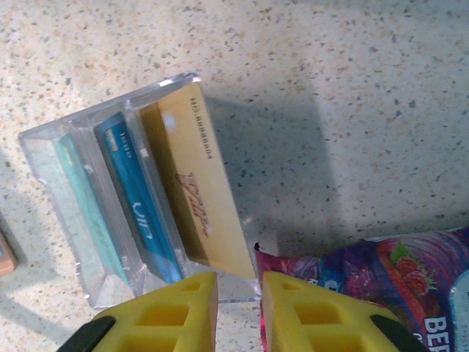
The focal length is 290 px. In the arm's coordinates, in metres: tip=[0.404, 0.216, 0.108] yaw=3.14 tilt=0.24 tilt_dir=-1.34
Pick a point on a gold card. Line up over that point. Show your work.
Gold card: pixel (198, 199)
Where the gripper would land: (243, 246)
Offset right in the image ≈ -0.021 m
Offset up in the image ≈ 0.016 m
Image right, in the arm's axes = (cos(yaw), sin(yaw)) = (cos(3.14), sin(3.14)) = (-1.000, 0.002)
Image up, in the arm's axes = (-sin(yaw), cos(yaw)) = (-0.002, -1.000)
Move = offset right × image right + offset up × image up = -0.021 × (-1.000, 0.002) + 0.016 × (-0.002, -1.000) = (0.021, -0.016) m
Target = tip + move = (0.404, 0.216) + (0.021, -0.016) = (0.425, 0.200) m
Distance to move = √(0.021² + (-0.016)²) = 0.026 m
Lined up before moving (within 0.02 m)? 0.026 ≥ 0.02, so no
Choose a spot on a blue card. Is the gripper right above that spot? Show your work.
Blue card: pixel (140, 213)
Where the gripper would land: (243, 246)
Offset right in the image ≈ -0.054 m
Offset up in the image ≈ 0.005 m
Image right, in the arm's axes = (cos(yaw), sin(yaw)) = (cos(3.14), sin(3.14)) = (-1.000, 0.002)
Image up, in the arm's axes = (-sin(yaw), cos(yaw)) = (-0.002, -1.000)
Move = offset right × image right + offset up × image up = -0.054 × (-1.000, 0.002) + 0.005 × (-0.002, -1.000) = (0.054, -0.005) m
Target = tip + move = (0.404, 0.216) + (0.054, -0.005) = (0.458, 0.211) m
Distance to move = √(0.054² + (-0.005)²) = 0.054 m
Lined up (within 0.02 m)? 0.054 ≥ 0.02, so no
